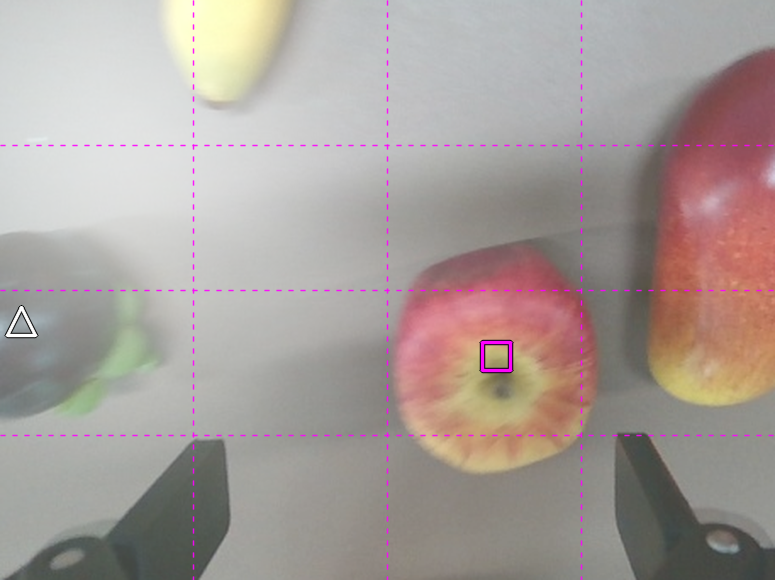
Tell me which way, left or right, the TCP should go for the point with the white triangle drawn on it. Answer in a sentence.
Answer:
Relative to the end effector, the point with the white triangle drawn on it falls on the left.
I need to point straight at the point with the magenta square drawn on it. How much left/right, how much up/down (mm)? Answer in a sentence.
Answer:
The gripper is lined up with the point with the magenta square drawn on it once it moves 19 millimeters to the right and 14 millimeters up.
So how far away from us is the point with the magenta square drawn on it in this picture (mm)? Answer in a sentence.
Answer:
In this image, the depth of the point with the magenta square drawn on it is roughly 193 millimeters.
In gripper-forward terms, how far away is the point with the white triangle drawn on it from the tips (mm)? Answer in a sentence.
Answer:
The approach-axis offset between the TCP and the point with the white triangle drawn on it is 42 millimeters.
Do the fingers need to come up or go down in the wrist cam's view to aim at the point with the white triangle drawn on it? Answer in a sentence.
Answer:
In the wrist camera image, pointing straight at the point with the white triangle drawn on it requires the gripper to move up.
